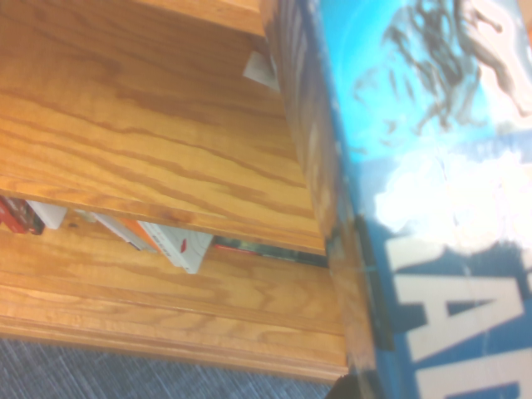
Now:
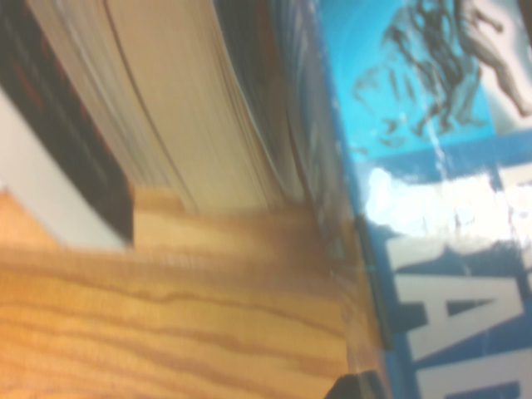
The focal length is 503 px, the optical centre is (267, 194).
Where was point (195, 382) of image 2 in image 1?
[145, 193]
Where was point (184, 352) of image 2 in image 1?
[138, 171]
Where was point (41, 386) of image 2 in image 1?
[20, 179]
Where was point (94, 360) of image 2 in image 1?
[64, 166]
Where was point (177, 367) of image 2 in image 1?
[131, 181]
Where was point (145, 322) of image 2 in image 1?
[107, 146]
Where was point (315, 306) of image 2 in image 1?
[247, 153]
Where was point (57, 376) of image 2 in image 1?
[33, 174]
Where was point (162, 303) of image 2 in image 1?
[122, 134]
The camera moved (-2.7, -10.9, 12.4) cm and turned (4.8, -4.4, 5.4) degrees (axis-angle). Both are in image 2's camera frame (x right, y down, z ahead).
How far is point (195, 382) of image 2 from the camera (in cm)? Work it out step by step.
In image 1: (145, 193)
Lens distortion: small
Corrected for the turn = (145, 193) rotated by (-4.8, 4.4, -5.4) degrees = (187, 244)
Disparity in y = 244 - 382 = -138 px
Pixels from centre = 244 - 194 = 50 px
Depth = (focal length * move down - pixels from centre * move ahead) / disparity = (503 * (-10.9) - 50 * 12.4) / (-138) = (-5482.7 - 620) / (-138) = -6102.7 / (-138) = 44.2 cm
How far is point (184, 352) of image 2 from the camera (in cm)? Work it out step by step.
In image 1: (138, 171)
Lens distortion: small
Corrected for the turn = (138, 171) rotated by (-4.8, 4.4, -5.4) degrees = (179, 223)
Disparity in y = 223 - 352 = -129 px
Pixels from centre = 223 - 194 = 29 px
Depth = (focal length * move down - pixels from centre * move ahead) / disparity = (503 * (-10.9) - 29 * 12.4) / (-129) = (-5482.7 - 359.6) / (-129) = -5842.3 / (-129) = 45.3 cm
